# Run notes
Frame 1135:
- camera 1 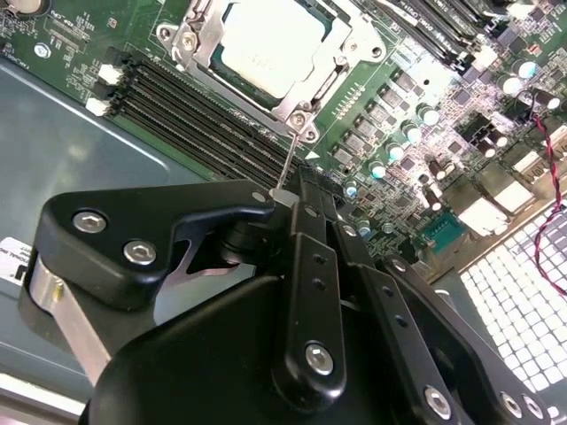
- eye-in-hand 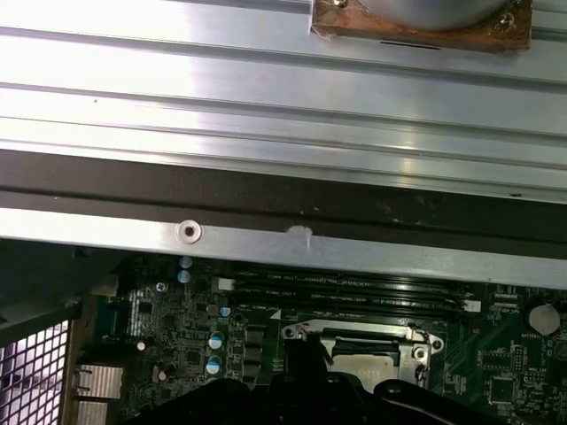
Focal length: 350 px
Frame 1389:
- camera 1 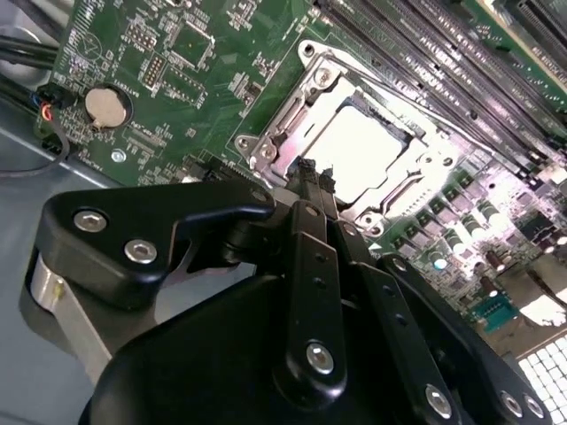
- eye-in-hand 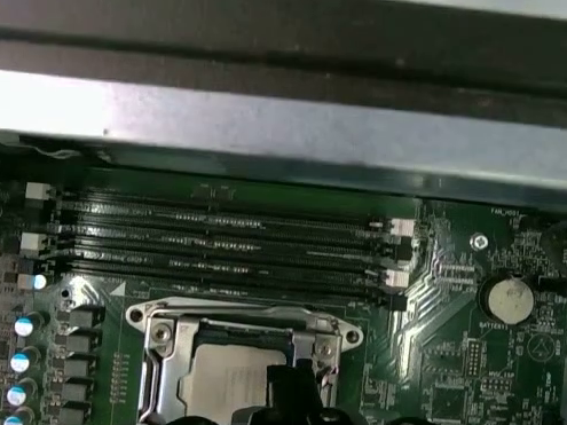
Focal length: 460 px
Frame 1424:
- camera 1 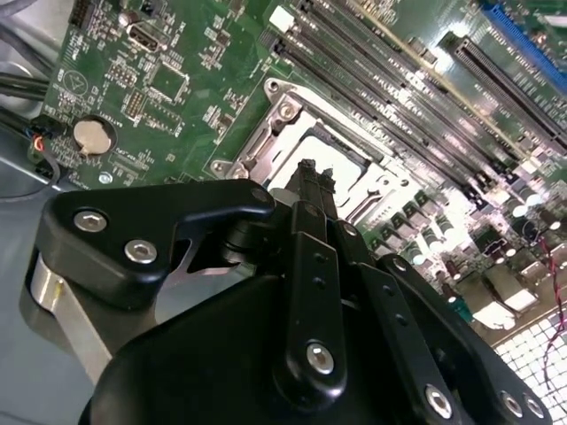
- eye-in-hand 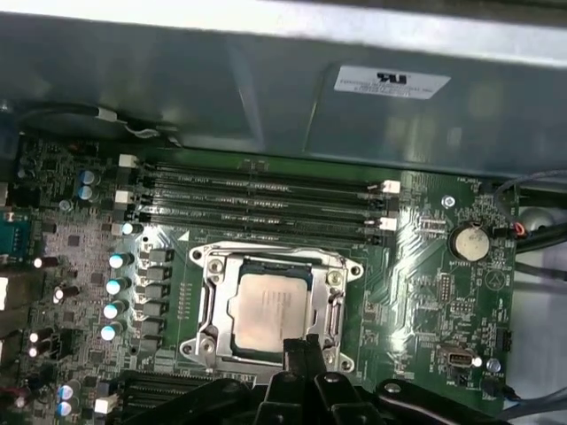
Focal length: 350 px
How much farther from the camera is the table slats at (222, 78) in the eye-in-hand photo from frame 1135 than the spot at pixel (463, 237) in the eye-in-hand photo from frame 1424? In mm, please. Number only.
47

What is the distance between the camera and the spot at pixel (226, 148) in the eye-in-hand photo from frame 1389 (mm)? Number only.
49

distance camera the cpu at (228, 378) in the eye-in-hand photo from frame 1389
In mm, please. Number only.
189

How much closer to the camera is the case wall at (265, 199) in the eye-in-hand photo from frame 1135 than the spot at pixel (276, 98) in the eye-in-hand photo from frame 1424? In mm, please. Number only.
49

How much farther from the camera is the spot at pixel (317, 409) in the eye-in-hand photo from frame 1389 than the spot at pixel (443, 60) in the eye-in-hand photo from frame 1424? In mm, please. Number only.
54

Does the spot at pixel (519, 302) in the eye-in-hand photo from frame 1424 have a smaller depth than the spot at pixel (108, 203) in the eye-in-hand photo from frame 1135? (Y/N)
N

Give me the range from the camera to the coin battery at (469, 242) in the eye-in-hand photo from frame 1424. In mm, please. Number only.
204

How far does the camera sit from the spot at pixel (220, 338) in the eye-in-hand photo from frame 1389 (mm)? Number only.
192

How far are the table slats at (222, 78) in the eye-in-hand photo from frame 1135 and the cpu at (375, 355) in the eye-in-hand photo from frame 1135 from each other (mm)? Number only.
212

